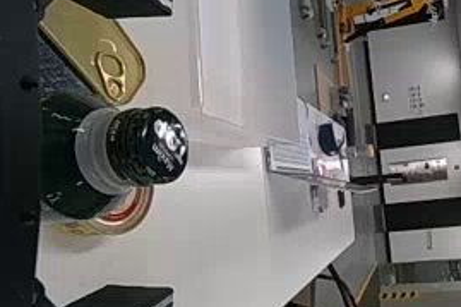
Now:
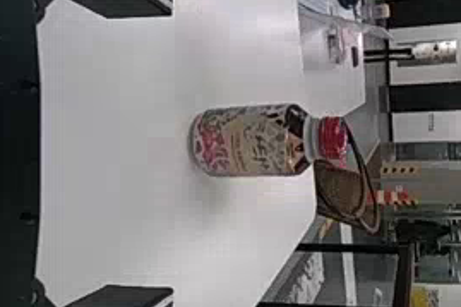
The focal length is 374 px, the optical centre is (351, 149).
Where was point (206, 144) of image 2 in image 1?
out of view
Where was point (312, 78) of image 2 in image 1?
[292, 236]
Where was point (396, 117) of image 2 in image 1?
[393, 236]
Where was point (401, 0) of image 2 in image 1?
[391, 124]
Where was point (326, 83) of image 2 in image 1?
[308, 235]
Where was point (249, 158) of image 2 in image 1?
out of view
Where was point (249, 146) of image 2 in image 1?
out of view
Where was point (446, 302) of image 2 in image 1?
out of view
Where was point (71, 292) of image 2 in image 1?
out of view
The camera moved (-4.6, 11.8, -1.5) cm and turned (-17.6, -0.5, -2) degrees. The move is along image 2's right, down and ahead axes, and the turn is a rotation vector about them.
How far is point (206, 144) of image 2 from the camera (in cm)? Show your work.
Match in image 1: out of view, so can't triangulate
Estimated depth ~ 32.0 cm
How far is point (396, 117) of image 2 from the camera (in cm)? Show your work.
Match in image 1: (393, 236)
Lens distortion: small
With the camera's turn undone = (393, 236) rotated by (17.6, 0.5, 2) degrees = (394, 121)
Parallax in y = 121 - 117 = 4 px, too small to triangulate
Estimated depth ~ 915.4 cm
